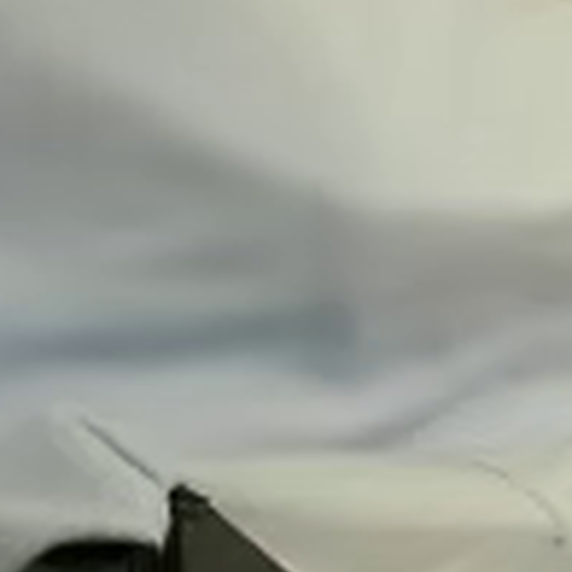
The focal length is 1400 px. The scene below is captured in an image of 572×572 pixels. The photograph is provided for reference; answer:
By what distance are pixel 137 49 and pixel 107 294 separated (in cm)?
5.2

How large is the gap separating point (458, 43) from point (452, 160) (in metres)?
0.027

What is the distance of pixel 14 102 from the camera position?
262 millimetres

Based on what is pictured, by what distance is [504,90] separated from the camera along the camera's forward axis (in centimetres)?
34.7

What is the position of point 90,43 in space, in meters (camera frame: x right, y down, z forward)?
(-0.037, -0.046, 0.267)

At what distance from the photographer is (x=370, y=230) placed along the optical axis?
32.5 centimetres

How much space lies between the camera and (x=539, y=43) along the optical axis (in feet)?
1.161

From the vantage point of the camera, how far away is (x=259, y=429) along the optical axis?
32.4 centimetres

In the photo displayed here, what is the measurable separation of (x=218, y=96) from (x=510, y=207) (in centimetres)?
9.6

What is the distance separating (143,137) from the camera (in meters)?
0.281

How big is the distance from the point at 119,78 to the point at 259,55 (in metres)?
0.034

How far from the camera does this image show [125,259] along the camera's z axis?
29.0 centimetres

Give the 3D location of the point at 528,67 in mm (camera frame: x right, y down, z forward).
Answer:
(59, -54, 352)

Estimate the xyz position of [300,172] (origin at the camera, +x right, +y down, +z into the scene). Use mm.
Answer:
(3, -25, 307)

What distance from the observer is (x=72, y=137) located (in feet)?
0.892

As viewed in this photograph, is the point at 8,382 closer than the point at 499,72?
Yes

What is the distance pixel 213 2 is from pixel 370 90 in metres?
0.049

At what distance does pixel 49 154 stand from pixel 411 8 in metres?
0.097

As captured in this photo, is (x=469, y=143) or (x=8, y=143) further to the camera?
(x=469, y=143)

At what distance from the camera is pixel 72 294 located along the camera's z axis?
285mm
